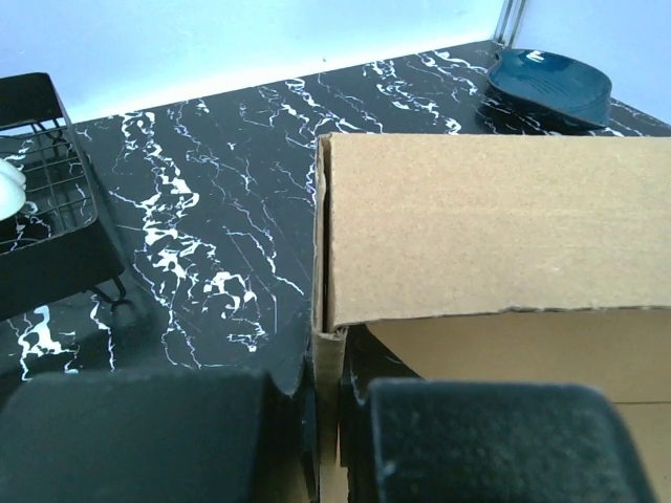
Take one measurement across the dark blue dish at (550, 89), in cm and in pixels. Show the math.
Physical span ≈ 15.4 cm
Edges: (491, 67), (609, 111)
Apparent span = √((609 − 491)² + (111 − 67)²) = 126 px
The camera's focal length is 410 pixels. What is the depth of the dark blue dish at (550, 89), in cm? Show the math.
Distance from the camera = focal length × physical span / apparent span = 410 × 15.4 / 126 = 50.1 cm
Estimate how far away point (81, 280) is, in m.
0.274
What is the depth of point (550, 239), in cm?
8.2
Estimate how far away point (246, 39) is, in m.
0.540
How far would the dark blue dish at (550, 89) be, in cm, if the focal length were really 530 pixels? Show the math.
Distance from the camera = focal length × physical span / apparent span = 530 × 15.4 / 126 = 64.8 cm
